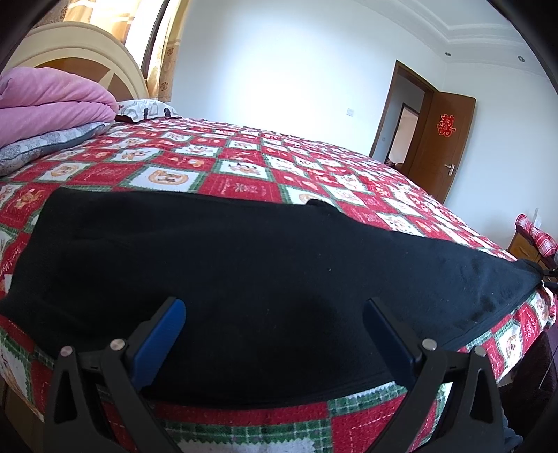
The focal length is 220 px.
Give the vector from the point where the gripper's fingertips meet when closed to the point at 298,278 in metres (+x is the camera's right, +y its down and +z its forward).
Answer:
(0.017, -0.008, 0.009)

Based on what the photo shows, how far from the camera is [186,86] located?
1.734 m

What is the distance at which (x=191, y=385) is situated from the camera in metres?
0.077

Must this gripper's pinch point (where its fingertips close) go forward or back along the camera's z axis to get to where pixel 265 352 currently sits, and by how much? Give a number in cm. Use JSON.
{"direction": "back", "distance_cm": 3.1}

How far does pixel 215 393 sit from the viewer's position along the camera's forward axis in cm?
7.9

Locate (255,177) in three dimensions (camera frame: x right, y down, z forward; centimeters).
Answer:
(-2.5, -8.9, 30.5)

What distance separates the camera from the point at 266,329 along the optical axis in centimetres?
10.9

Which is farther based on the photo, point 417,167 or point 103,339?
point 417,167

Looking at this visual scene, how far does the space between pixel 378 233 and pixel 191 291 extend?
18.5 cm

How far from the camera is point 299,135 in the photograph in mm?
2234

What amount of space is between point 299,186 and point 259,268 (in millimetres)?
214

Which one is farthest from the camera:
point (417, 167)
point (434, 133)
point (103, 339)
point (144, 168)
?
point (417, 167)

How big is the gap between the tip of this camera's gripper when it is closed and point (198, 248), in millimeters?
55

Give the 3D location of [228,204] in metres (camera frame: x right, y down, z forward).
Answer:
(-0.035, -0.026, 0.165)

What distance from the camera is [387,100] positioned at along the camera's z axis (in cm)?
200.8

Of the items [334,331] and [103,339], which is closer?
[103,339]

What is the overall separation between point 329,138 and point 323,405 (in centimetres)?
261.4

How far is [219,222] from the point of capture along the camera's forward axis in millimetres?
150

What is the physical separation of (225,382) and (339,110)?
266.8 centimetres

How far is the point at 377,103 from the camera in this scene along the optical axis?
203.7 cm

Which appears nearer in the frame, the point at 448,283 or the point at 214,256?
the point at 214,256

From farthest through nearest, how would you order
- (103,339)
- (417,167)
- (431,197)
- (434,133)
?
(417,167)
(434,133)
(431,197)
(103,339)

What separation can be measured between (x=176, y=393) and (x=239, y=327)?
1.98 inches

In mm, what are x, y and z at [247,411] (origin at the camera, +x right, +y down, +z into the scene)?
(-13, 91, 83)

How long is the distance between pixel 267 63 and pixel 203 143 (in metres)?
2.022

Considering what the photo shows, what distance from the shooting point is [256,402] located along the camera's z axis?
0.081 metres

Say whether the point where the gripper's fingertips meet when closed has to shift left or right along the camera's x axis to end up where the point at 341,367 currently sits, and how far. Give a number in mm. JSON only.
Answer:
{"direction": "right", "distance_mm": 40}
